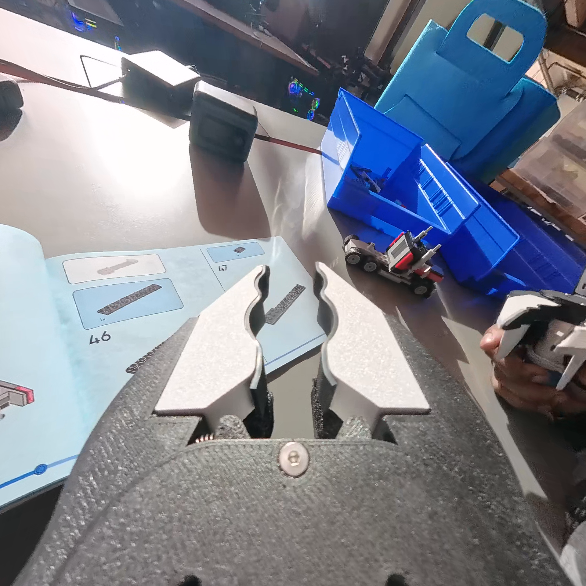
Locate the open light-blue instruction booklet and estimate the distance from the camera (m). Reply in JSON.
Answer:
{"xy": [132, 305], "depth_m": 0.159}

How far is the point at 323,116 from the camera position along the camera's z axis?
3.321m

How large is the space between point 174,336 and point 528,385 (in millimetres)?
328

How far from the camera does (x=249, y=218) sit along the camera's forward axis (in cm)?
27.4

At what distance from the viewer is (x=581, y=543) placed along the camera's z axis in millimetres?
191

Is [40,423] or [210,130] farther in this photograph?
[210,130]

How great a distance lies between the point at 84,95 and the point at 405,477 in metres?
0.430

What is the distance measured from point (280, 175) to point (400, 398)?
1.220 feet

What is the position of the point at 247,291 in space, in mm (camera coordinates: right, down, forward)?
(-20, 0, 108)

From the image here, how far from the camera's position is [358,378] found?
7.1cm

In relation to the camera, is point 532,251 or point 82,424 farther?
point 532,251

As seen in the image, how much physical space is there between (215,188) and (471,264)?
39.6cm

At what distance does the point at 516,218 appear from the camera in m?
0.544

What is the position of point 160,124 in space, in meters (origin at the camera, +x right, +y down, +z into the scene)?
(-0.166, -0.212, 0.310)

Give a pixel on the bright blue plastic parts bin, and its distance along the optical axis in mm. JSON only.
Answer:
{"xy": [412, 178], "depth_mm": 517}

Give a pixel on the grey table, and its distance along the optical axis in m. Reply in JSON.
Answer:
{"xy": [110, 178], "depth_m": 0.220}

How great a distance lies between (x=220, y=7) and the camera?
171.0 centimetres

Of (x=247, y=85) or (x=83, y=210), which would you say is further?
(x=247, y=85)

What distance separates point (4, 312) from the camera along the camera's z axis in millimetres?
106

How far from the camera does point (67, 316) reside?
0.138 meters
